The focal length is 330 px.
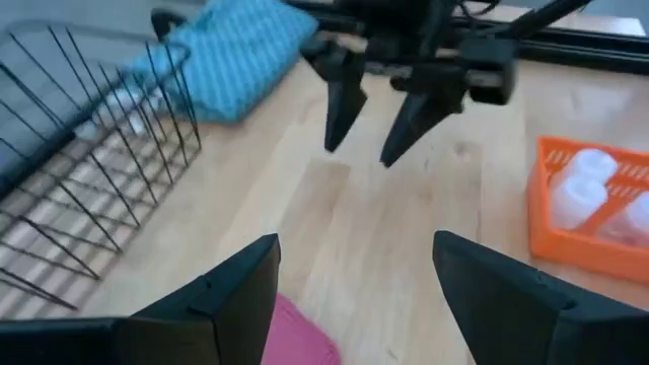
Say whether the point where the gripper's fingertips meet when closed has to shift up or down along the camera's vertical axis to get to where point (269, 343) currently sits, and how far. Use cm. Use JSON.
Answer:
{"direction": "down", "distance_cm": 9.3}

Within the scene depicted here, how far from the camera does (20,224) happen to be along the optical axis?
0.339 meters

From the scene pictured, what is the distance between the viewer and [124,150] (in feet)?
1.325

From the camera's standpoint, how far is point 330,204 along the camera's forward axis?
34.9cm

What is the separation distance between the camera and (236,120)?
414 millimetres

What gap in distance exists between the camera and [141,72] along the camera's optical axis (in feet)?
1.390

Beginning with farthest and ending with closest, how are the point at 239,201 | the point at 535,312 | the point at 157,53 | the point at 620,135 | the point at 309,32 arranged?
the point at 309,32 > the point at 157,53 > the point at 620,135 > the point at 239,201 > the point at 535,312

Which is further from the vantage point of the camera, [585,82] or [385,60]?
[585,82]

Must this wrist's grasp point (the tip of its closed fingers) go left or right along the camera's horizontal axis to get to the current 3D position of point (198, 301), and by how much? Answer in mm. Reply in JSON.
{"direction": "left", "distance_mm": 35}

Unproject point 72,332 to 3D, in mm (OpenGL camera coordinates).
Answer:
(-27, -15, -34)

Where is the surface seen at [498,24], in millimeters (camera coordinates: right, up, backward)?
(291, 274, -553)

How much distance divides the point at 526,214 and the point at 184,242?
34.8 cm

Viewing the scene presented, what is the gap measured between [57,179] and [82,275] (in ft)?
0.454

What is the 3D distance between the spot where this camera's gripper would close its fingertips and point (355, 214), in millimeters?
232

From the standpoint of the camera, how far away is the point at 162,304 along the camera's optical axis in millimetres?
61

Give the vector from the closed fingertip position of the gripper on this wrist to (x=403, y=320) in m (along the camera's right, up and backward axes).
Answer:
(0.054, -0.094, -0.165)

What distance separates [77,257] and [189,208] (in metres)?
0.111

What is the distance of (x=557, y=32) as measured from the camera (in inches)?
20.55

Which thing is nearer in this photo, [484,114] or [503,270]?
[503,270]

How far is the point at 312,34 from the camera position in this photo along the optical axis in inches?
21.65

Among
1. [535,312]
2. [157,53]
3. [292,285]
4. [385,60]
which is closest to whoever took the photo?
[535,312]

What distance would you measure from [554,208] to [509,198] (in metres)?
0.068

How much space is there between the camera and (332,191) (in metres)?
0.359

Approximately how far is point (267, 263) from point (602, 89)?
1.888 feet

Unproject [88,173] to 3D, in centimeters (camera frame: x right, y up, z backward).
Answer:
(-27.9, 1.5, -38.0)

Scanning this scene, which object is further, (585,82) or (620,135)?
(585,82)

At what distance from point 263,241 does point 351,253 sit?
225 mm
